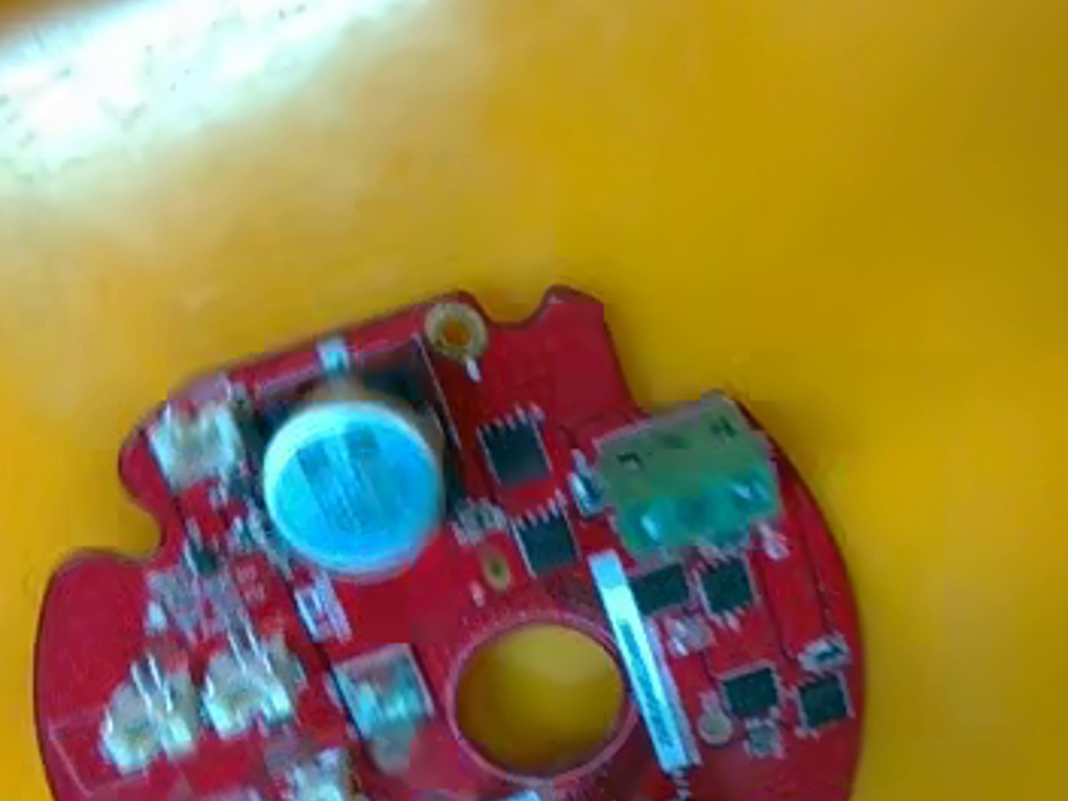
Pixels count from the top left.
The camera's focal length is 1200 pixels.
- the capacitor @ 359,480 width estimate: 16 mm
